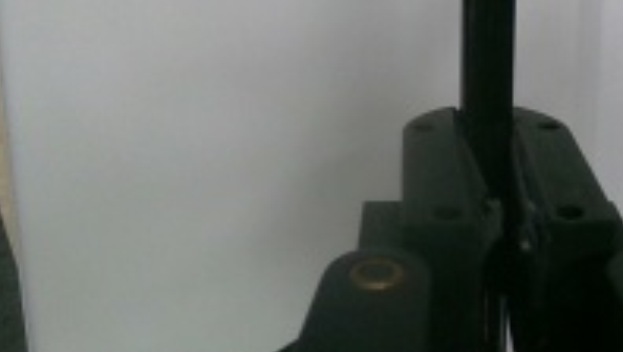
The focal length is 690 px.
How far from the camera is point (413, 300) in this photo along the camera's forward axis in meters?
0.07

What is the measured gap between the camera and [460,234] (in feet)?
0.25

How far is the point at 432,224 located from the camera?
77 mm

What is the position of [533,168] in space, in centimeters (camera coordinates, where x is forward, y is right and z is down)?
(8.7, 2.9, -0.1)

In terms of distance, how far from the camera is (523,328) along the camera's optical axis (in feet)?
0.27

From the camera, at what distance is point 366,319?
6.7 cm

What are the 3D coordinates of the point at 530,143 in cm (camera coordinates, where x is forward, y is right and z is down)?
(9.3, 3.1, -0.5)

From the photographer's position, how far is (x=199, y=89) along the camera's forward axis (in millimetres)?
166

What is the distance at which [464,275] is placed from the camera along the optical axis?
0.256 ft

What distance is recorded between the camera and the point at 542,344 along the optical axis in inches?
3.12

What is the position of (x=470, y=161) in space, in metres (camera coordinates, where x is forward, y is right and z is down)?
(0.092, 0.022, -0.002)

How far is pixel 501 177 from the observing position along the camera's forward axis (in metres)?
0.10
